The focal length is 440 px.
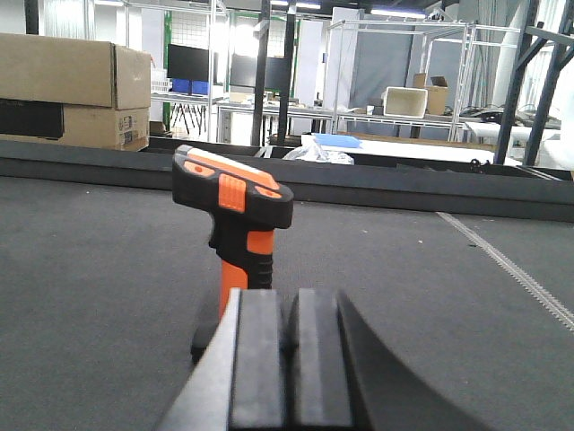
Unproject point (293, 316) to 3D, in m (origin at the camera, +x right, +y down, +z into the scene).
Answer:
(0.002, 0.027, 0.106)

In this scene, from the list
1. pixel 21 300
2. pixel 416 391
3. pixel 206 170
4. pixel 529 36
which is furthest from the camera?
pixel 529 36

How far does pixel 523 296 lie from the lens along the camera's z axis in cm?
58.0

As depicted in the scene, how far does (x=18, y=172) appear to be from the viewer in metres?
0.961

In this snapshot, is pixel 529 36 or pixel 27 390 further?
pixel 529 36

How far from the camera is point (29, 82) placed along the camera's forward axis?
93.1cm

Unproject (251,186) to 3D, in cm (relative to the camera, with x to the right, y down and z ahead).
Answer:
(-2.8, -1.3, 34.7)

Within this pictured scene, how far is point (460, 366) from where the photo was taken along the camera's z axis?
421 millimetres

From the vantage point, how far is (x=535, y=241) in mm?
805

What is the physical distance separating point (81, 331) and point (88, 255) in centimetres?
19.5

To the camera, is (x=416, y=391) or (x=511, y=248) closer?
(x=416, y=391)

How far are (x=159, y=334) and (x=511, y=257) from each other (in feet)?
1.840

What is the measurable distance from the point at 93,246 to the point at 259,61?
1457mm

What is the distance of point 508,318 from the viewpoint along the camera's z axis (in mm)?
520

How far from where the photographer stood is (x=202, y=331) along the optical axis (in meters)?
0.409

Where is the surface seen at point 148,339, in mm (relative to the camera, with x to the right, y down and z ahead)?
(-132, 130, 425)

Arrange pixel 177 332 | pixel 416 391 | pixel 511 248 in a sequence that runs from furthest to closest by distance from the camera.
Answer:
pixel 511 248
pixel 177 332
pixel 416 391

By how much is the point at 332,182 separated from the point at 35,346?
66.0 centimetres

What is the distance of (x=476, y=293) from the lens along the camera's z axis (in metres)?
0.579

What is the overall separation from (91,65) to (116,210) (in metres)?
0.339

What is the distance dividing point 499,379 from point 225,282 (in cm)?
26.3

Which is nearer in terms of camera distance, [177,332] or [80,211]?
[177,332]

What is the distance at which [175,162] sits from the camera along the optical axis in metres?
0.341
